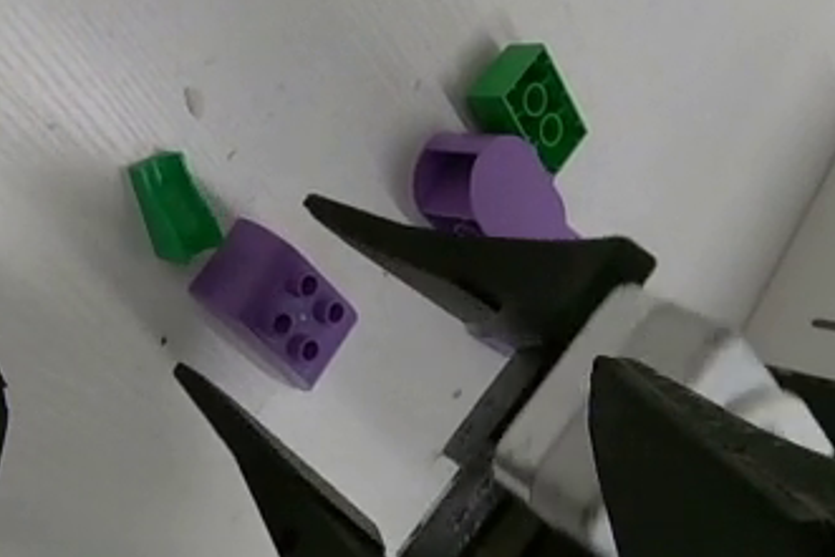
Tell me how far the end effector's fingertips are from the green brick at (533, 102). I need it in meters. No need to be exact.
0.27
